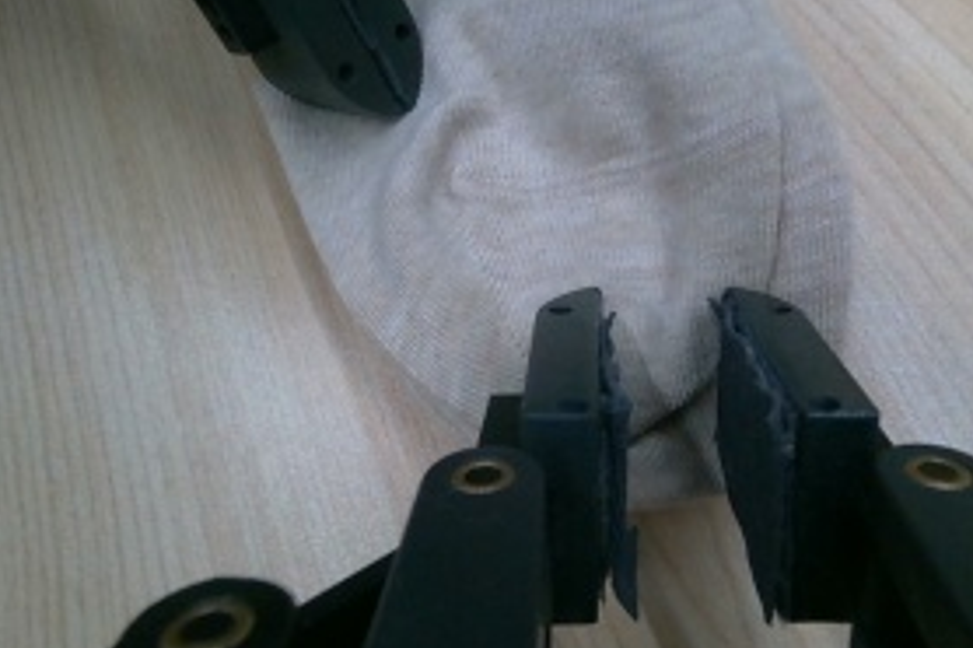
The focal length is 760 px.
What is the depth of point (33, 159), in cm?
14.2
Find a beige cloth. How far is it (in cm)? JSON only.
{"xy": [610, 159], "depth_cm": 10.9}
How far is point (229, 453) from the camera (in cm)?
11.9
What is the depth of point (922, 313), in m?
0.124
